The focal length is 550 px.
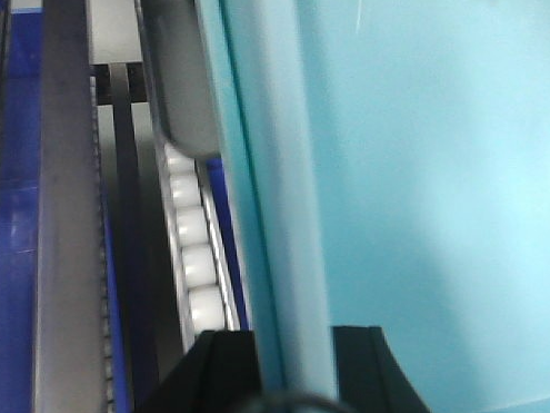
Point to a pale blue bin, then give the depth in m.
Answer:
[472,185], 0.205 m

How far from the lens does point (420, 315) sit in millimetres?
211

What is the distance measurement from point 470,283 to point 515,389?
44mm

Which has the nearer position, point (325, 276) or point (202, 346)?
point (202, 346)

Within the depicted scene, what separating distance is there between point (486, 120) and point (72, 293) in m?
0.26

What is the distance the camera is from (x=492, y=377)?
0.21 meters

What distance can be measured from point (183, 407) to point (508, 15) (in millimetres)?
185

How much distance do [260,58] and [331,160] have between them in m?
0.12

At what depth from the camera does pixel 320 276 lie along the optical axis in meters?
0.08

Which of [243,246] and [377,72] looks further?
[377,72]

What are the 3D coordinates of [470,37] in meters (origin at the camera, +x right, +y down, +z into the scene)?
(0.072, -0.063, 0.203)

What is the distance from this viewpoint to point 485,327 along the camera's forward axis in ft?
0.69

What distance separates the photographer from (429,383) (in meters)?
0.21

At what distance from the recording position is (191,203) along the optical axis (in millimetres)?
423

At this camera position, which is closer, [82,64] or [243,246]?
[243,246]

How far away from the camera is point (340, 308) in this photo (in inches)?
8.42

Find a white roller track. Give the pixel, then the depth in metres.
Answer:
[192,242], 0.406 metres

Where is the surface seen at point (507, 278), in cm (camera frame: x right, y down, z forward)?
(8.8, 2.7, 20.8)

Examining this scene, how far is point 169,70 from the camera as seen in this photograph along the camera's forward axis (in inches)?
19.63
